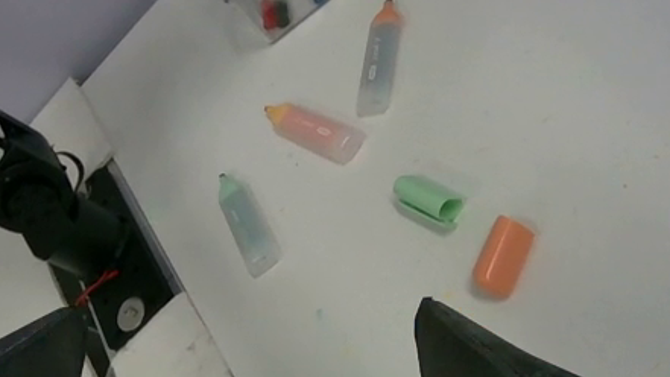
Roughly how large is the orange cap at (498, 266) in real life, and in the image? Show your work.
True span ≈ 4.4 cm
Edges: (486, 296), (518, 222)
Apparent span = √((518 − 486)² + (296 − 222)²) = 81 px
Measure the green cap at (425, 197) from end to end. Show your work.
True span ≈ 4.2 cm
Edges: (396, 182), (457, 215)
Apparent span = √((457 − 396)² + (215 − 182)²) = 69 px
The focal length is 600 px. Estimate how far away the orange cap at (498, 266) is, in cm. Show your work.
Distance from the camera = focal length × true span ÷ apparent span = 600 × 4.4 ÷ 81 = 32.6 cm
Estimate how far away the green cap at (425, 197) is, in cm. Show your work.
Distance from the camera = focal length × true span ÷ apparent span = 600 × 4.2 ÷ 69 = 36.5 cm
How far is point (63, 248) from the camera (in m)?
0.48
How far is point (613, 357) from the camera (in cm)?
28.8
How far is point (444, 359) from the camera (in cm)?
12.5
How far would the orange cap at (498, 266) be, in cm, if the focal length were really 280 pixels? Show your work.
Distance from the camera = focal length × true span ÷ apparent span = 280 × 4.4 ÷ 81 = 15.2 cm
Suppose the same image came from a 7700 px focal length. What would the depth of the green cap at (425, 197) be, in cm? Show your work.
Distance from the camera = focal length × true span ÷ apparent span = 7700 × 4.2 ÷ 69 = 468.7 cm
